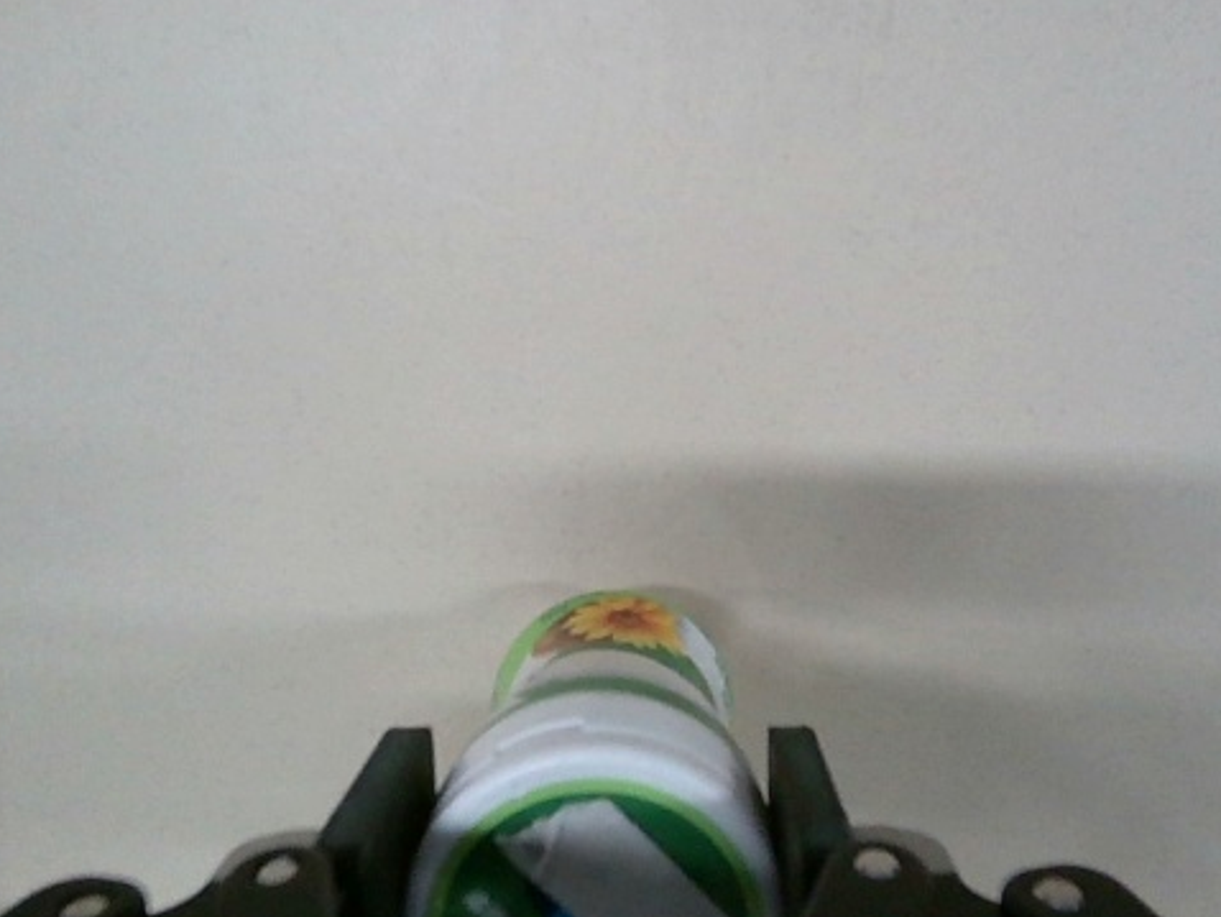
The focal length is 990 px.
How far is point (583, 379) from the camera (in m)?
0.23
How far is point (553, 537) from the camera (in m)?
0.23
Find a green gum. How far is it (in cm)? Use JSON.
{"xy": [591, 859], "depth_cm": 13.2}
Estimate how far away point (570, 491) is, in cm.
23.3
